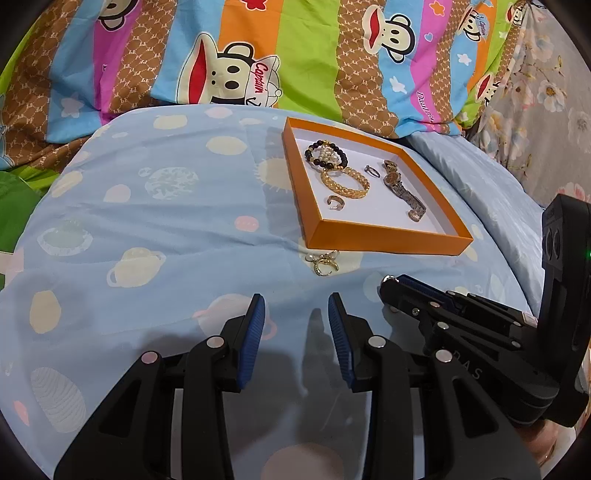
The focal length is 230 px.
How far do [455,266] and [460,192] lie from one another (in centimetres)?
25.5

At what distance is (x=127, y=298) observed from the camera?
0.365ft

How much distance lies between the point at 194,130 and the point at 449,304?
335 millimetres

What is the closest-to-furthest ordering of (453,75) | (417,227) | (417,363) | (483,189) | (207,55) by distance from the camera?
1. (417,363)
2. (417,227)
3. (207,55)
4. (483,189)
5. (453,75)

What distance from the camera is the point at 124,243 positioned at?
0.133 m

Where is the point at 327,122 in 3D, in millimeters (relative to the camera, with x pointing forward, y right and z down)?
(384, 60, -221)

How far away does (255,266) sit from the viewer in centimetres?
15.5

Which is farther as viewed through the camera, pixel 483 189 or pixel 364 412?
pixel 483 189

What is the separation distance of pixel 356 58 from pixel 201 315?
61.9cm

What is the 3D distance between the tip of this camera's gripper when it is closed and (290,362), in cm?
3.9

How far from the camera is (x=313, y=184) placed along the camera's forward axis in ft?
0.777

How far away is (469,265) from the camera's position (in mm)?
226

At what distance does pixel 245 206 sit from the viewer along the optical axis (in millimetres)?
189

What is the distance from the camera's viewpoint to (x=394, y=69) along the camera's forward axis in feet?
1.543

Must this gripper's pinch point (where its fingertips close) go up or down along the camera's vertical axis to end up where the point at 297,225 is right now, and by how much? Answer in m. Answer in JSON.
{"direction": "up", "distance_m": 0.046}

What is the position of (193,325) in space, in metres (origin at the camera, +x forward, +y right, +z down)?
(0.116, -0.059, 0.050)

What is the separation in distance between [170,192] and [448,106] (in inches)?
35.13

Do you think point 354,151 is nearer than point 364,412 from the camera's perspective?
No

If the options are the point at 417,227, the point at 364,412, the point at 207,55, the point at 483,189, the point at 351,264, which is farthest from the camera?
the point at 483,189

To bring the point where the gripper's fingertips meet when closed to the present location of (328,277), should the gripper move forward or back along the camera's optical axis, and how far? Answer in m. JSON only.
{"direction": "forward", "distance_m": 0.034}

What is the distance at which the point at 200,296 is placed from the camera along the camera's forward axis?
130 millimetres

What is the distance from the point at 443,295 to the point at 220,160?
24.3 centimetres

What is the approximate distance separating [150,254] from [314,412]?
0.146 meters

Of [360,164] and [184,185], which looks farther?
[360,164]

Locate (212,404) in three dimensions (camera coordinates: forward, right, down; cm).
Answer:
(4.9, -2.3, 4.6)

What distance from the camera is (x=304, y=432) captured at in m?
0.092

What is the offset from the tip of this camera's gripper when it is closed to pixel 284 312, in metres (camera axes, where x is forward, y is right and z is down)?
(0.008, -0.007, 0.012)
